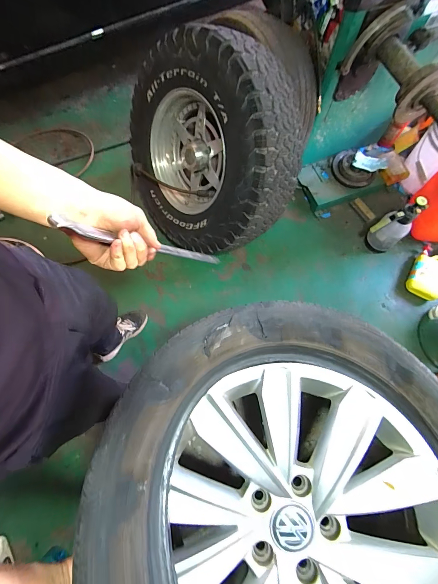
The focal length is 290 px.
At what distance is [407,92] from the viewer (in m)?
0.852

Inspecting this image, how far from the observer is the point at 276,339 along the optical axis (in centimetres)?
47.8

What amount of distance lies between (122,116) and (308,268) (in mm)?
1340

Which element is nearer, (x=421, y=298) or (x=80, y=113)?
(x=421, y=298)

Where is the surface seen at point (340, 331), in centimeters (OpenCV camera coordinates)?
(20.2, 6.6, 49.8)

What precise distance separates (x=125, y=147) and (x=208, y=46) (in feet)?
2.927

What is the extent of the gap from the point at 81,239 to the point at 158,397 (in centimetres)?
23.4

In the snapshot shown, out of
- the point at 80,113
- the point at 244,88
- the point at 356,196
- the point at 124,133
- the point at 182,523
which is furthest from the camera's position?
the point at 80,113

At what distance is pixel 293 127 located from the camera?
0.915m

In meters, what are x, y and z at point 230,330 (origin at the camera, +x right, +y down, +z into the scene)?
(0.017, 0.060, 0.461)

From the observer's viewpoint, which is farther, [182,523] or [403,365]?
[403,365]

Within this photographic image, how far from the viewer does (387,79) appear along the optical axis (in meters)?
1.111

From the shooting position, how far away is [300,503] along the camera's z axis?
44.8 centimetres

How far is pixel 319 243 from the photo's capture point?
56.48 inches

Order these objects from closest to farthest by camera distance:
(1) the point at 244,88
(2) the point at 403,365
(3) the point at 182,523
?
(3) the point at 182,523, (2) the point at 403,365, (1) the point at 244,88

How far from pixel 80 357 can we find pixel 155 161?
38.06 inches

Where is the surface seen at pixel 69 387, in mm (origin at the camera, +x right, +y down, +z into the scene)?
(-240, 153, 470)

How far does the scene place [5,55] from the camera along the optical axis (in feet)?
5.411

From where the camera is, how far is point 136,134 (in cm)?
129.6

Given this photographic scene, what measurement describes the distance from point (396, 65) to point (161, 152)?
878 mm

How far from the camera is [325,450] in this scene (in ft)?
1.542

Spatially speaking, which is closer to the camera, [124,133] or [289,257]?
[289,257]

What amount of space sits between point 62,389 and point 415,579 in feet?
1.796
